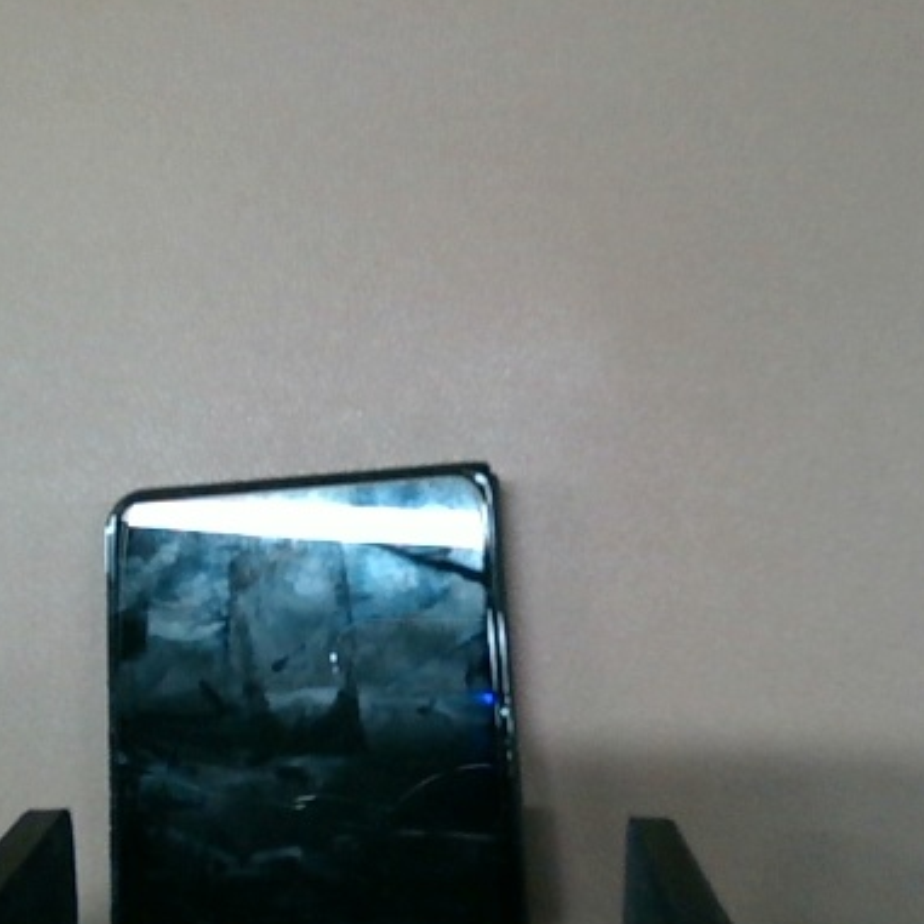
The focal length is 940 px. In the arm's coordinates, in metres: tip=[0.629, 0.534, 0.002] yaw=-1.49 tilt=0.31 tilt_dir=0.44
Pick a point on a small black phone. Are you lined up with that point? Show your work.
Small black phone: pixel (321, 913)
Spot straight below the gripper: (359, 840)
Offset right in the picture ≈ -0.007 m
Offset up in the picture ≈ -0.012 m
Picture right, in the arm's axes = (cos(yaw), sin(yaw)) = (cos(-1.49), sin(-1.49)) = (0.081, -0.997)
Picture up, in the arm's axes = (-sin(yaw), cos(yaw)) = (0.997, 0.081)
Move = offset right × picture right + offset up × picture up = -0.007 × (0.081, -0.997) + (-0.012) × (0.997, 0.081) = (-0.013, 0.006) m
Goal = tip + move = (0.629, 0.534) + (-0.013, 0.006) = (0.616, 0.540) m
Length of the move = √((-0.013)² + 0.006²) = 0.014 m
Lined up (within 0.02 m)? 0.014 < 0.02, so yes
